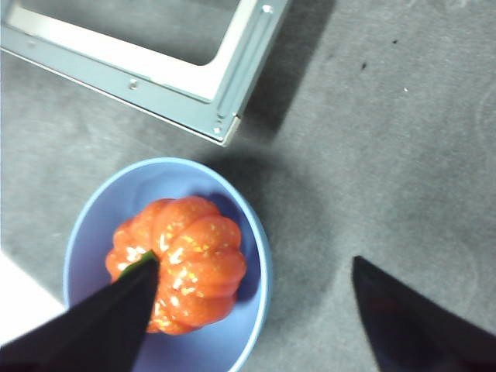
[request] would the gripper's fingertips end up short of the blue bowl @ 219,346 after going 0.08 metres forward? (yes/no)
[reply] no
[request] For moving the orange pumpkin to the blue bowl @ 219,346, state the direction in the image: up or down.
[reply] down
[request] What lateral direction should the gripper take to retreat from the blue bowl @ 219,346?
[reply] right
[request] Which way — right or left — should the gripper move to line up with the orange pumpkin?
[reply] left
